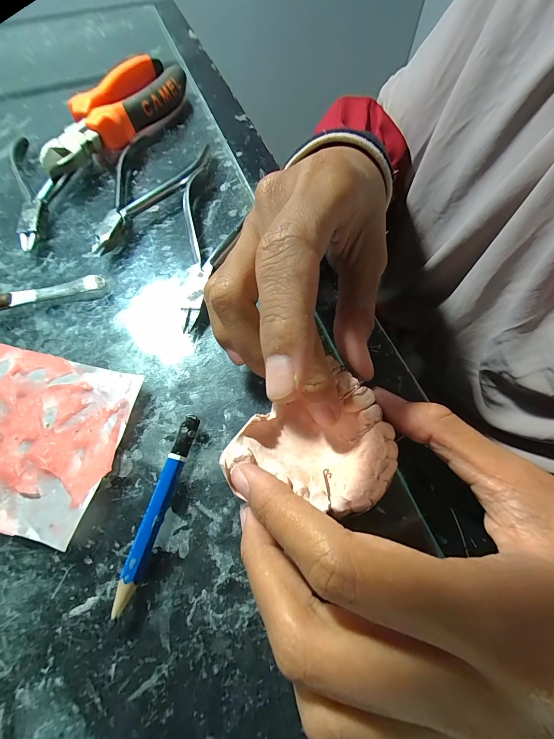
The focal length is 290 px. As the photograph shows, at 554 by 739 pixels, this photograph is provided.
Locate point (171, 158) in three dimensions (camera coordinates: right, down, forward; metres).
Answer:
(-0.082, -0.162, 0.226)

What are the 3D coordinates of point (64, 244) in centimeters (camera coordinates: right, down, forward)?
(-13.6, -8.0, 18.9)

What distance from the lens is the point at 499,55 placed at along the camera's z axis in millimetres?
169

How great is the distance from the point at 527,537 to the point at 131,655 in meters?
0.135

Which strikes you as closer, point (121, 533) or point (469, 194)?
point (121, 533)

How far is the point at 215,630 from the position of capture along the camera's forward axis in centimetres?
10.5

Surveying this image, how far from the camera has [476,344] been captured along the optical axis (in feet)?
0.807

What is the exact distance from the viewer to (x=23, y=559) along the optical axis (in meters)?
0.116

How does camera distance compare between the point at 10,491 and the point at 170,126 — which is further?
the point at 170,126

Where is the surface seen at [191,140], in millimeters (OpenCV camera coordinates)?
(-69, -184, 235)

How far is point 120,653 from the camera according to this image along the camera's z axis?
0.103m

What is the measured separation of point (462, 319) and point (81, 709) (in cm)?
29.9

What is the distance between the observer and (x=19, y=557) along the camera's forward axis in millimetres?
116

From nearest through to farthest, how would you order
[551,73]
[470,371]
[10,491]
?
[10,491] → [551,73] → [470,371]

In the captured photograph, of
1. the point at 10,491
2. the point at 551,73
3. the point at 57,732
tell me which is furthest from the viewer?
the point at 551,73

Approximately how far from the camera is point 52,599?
0.359ft

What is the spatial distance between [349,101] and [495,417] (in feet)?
0.964

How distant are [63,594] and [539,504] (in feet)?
0.549

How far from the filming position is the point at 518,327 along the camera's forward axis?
18.4 cm

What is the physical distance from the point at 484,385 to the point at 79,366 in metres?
0.282

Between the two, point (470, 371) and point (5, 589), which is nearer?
point (5, 589)

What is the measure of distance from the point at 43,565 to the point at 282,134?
0.458 m

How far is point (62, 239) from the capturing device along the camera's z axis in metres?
0.191
